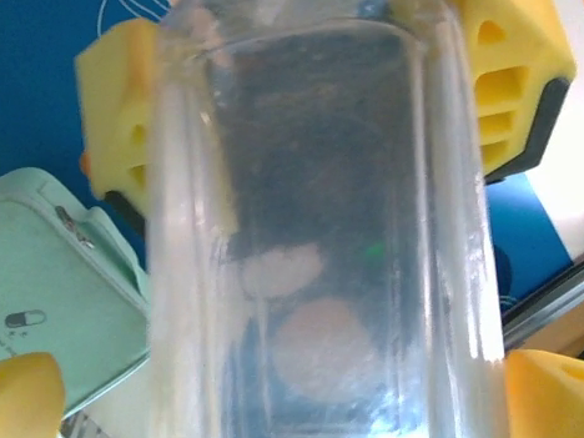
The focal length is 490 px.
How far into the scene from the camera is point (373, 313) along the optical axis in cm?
8.0

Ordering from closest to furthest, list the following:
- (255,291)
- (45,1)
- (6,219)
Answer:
(255,291) → (6,219) → (45,1)

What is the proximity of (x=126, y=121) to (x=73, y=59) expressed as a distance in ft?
1.913

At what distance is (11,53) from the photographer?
57.0cm

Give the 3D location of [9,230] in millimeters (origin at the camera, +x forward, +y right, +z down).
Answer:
(464, -275, 11)

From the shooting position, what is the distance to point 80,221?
20.17 inches

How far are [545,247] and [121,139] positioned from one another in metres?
0.796

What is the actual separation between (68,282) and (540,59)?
50.6 cm

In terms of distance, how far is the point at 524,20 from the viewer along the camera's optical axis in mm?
85

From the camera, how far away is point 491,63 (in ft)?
0.298

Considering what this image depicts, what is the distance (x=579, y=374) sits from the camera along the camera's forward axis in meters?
0.083

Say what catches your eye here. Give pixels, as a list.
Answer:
- bottle (321, 270)

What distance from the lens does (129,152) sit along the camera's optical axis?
94 mm

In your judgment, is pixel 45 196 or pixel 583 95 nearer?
pixel 45 196

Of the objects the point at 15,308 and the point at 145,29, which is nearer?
the point at 145,29

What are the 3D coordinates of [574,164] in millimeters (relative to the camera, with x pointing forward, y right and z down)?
(733, 417, -82)

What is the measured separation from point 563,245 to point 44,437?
0.822 meters

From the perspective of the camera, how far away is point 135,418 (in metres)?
0.743
